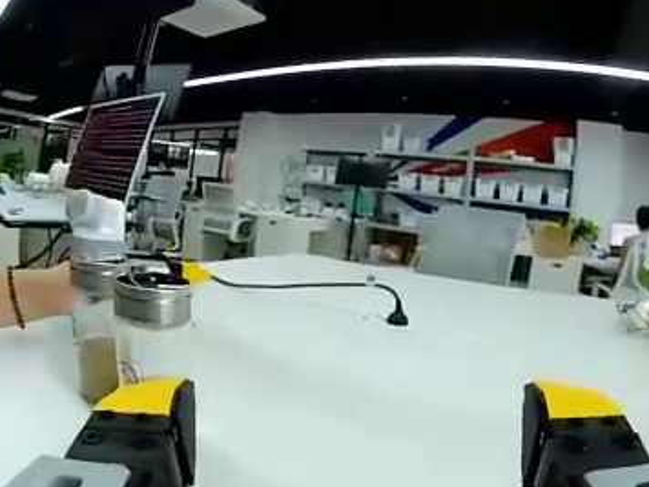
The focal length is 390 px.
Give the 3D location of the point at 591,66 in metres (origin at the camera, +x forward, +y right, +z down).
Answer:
(2.655, 2.463, -1.616)

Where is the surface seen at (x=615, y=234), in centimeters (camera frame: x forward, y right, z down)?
(253.2, 240.0, -2.5)

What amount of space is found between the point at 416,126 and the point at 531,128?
171.6cm

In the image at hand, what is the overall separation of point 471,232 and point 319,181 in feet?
14.48

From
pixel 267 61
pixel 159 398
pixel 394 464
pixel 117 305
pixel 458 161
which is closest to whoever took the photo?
pixel 159 398

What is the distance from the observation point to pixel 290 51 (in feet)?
13.39

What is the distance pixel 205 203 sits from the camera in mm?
4090

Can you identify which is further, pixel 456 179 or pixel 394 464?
pixel 456 179

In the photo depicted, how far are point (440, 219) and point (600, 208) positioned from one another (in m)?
3.89

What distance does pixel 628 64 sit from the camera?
106.55 inches

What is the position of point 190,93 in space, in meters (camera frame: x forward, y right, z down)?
(5.328, -2.098, -2.235)

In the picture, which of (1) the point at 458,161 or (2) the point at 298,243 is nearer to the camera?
(2) the point at 298,243

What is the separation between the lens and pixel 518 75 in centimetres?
390.2

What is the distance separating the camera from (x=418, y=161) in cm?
540.6

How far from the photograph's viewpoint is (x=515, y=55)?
3178 mm

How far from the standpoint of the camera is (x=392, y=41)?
3.55 m

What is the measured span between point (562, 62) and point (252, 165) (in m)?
4.48

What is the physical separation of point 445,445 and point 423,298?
588 millimetres

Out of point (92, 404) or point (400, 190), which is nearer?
point (92, 404)

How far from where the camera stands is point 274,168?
5.80 meters

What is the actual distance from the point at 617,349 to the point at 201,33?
410.3 centimetres

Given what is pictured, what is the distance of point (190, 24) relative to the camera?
3135 millimetres

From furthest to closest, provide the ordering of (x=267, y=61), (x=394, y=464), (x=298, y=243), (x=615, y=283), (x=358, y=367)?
1. (x=267, y=61)
2. (x=298, y=243)
3. (x=615, y=283)
4. (x=358, y=367)
5. (x=394, y=464)
